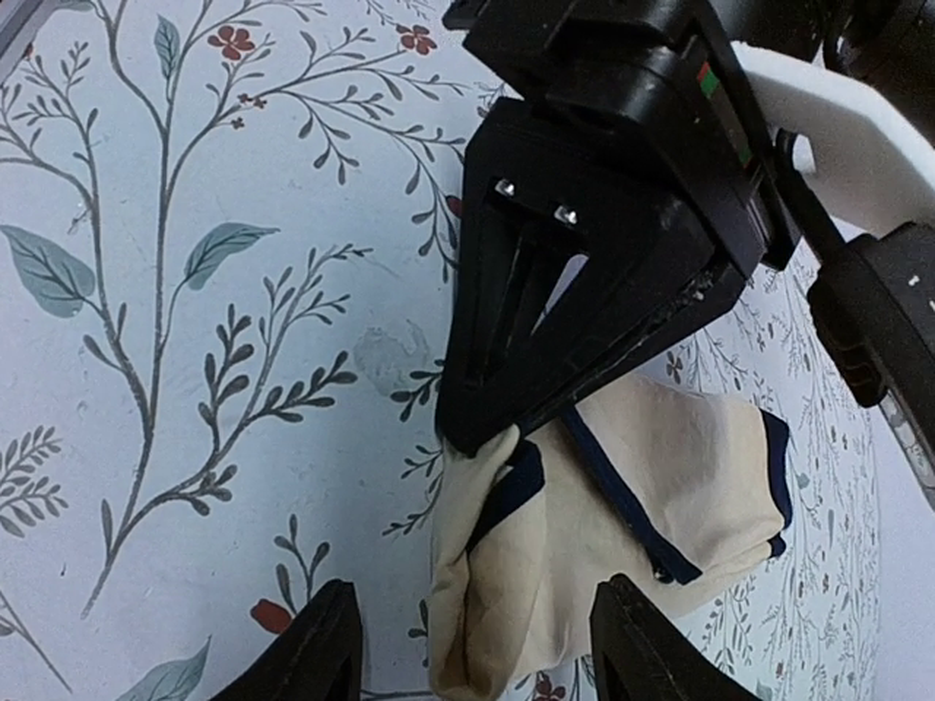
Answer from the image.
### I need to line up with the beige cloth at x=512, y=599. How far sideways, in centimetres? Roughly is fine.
right by 1 cm

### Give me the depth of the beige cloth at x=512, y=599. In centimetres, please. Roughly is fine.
11 cm

